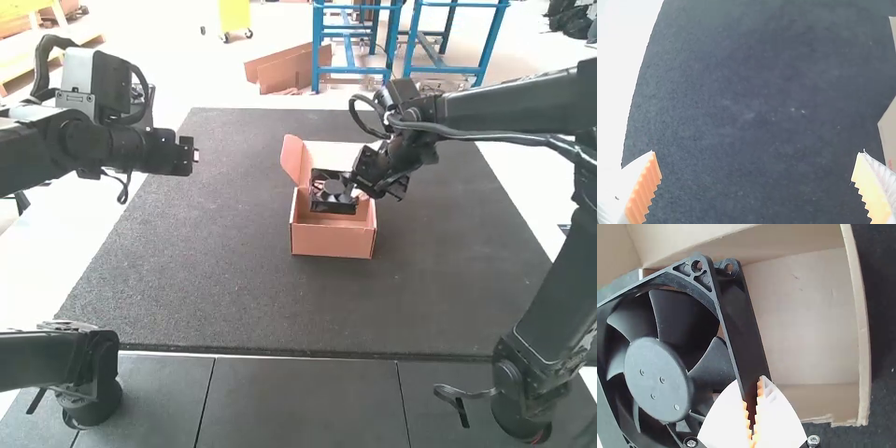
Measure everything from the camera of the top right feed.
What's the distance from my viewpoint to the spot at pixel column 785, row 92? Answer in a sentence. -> The camera sees the spot at pixel column 785, row 92 at a depth of 42.9 cm.
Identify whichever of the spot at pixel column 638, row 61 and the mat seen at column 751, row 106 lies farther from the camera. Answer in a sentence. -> Of the spot at pixel column 638, row 61 and the mat seen at column 751, row 106, the more remote from the camera is the spot at pixel column 638, row 61.
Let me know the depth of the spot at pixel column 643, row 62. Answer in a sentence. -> Looking through the camera, the spot at pixel column 643, row 62 is about 47.8 cm away.
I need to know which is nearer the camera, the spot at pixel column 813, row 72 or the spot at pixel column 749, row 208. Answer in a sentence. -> Between the spot at pixel column 749, row 208 and the spot at pixel column 813, row 72, the nearer to the camera turns out to be the spot at pixel column 749, row 208.
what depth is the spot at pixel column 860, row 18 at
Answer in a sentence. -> The spot at pixel column 860, row 18 lies at roughly 54.3 cm from the camera.
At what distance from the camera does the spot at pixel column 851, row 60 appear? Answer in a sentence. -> The estimated depth of the spot at pixel column 851, row 60 from the camera is 46.9 cm.
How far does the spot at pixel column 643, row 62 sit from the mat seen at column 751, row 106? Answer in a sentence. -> The mat seen at column 751, row 106 and the spot at pixel column 643, row 62 sit about 25.7 cm from each other.
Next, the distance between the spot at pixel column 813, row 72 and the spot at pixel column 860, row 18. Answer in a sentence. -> The spot at pixel column 860, row 18 lies at a distance from the spot at pixel column 813, row 72 of about 23.7 cm.
